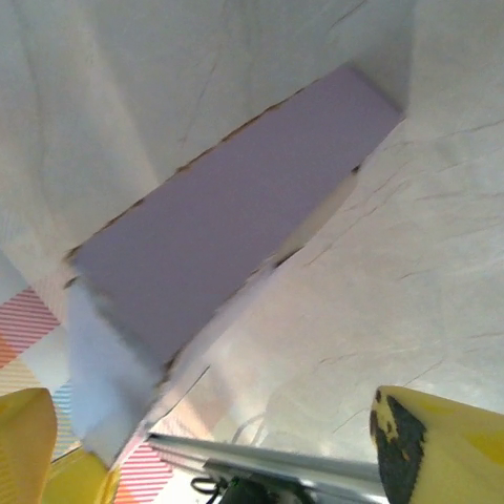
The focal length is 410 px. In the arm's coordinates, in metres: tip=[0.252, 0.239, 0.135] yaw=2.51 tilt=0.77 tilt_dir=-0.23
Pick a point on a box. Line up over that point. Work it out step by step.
Box: at (221, 221)
Spot straight below the gripper: (418, 183)
Error right in the picture ~ -0.021 m
Error up in the picture ~ 0.027 m (measured parallel to the ground, though from here the point appears below the landing spot)
Picture right, in the arm's axes = (cos(yaw), sin(yaw)) = (cos(2.51), sin(2.51)) = (-0.807, 0.590)
Picture up, in the arm's axes = (-sin(yaw), cos(yaw)) = (-0.590, -0.807)
Move = error right * picture right + error up * picture up = -0.021 * (-0.807, 0.590) + 0.027 * (-0.590, -0.807) = (0.001, -0.034) m
New position = tip + move = (0.252, 0.239) + (0.001, -0.034) = (0.253, 0.205) m
Distance to move = sqrt(0.001**2 + (-0.034)**2) = 0.034 m
Lined up before moving (within 0.02 m)? 0.034 >= 0.02, so no
